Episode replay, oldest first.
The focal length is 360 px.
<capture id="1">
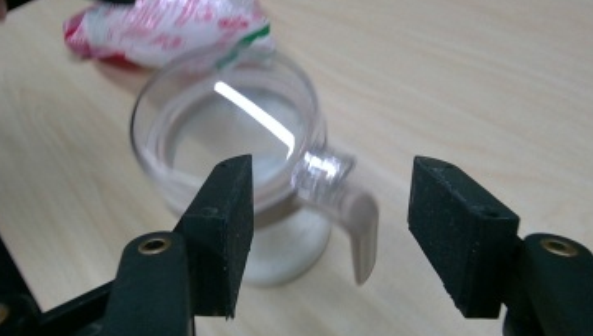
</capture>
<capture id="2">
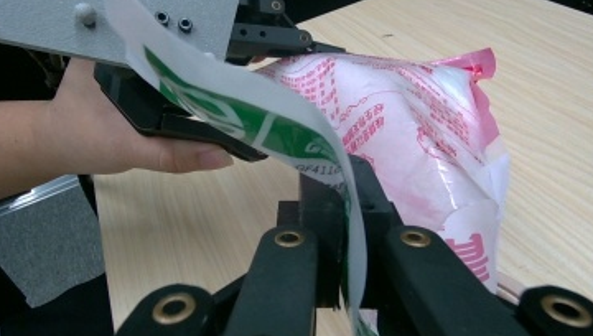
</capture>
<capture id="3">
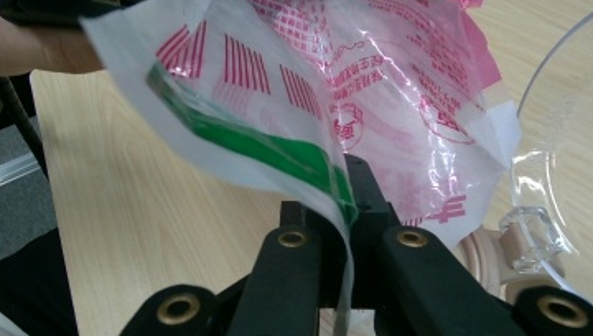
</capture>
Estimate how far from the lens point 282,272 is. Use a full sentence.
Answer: In camera coordinates, point 282,272 has a depth of 6 cm.
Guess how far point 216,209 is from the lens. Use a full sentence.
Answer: Point 216,209 appears at a camera distance of 27 cm.
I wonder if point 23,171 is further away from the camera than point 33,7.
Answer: Yes
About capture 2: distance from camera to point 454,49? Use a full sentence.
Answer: Measured from the camera, point 454,49 is 42 cm away.
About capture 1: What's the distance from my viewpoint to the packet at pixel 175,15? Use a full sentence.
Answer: The photo places the packet at pixel 175,15 at a depth of 31 cm.
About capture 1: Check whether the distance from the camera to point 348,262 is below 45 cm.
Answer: Yes
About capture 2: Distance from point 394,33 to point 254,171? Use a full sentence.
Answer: In the real scene, point 254,171 and point 394,33 are separated by 28 cm, point to point.
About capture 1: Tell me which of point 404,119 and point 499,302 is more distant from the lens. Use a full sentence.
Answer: Out of point 404,119 and point 499,302, the one further from the camera is point 404,119.
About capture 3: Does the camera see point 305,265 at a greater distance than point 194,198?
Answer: No
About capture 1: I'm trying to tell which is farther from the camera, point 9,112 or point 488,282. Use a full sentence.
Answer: Measured from the camera, the farther of point 9,112 and point 488,282 is point 9,112.
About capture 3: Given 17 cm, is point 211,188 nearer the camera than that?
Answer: No
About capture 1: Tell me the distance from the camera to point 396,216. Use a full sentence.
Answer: As far as I can tell, point 396,216 is 22 cm from the camera.
